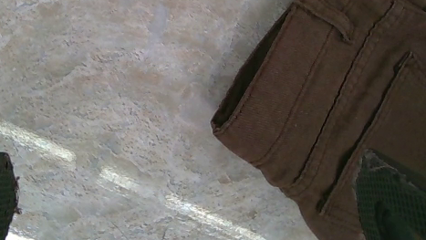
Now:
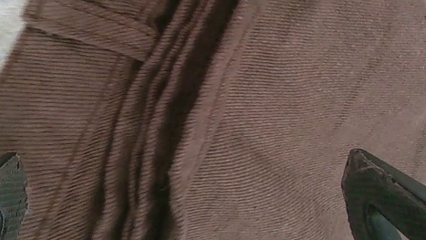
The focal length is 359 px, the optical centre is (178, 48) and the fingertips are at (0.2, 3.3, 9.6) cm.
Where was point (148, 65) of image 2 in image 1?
[343, 35]
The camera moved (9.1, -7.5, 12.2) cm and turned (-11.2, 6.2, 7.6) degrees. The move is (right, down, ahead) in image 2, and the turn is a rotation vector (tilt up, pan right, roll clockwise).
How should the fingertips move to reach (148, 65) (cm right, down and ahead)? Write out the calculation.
Same point in image 1: (343, 35)
Lens distortion: small
With the camera's turn undone = (343, 35) rotated by (11.2, -6.2, -7.6) degrees = (295, -54)
Parallax in x = 295 - 148 = 147 px
Pixels from centre = 295 - 178 = 117 px
Depth = (focal length * move right - pixels from centre * move ahead) / parallax = (359 * 9.1 - 117 * 12.2) / 147 = (3266.9 - 1427.4) / 147 = 1839.5 / 147 = 12.5 cm
Right of the camera = (x - centre x) * depth / focal length = (148 - 178) * 12.5 / 359 = -1.0 cm
Down from the camera = (y - centre y) * depth / focal length = (65 - 48) * 12.5 / 359 = 0.6 cm
From the fingertips = (right, down, depth) - fingertips = (-1.0, 0.6, 12.5) - (0.2, 3.3, 9.6) = (-1.2, -2.7, 2.9) cm
If I closed now, would that point be between the fingertips? no
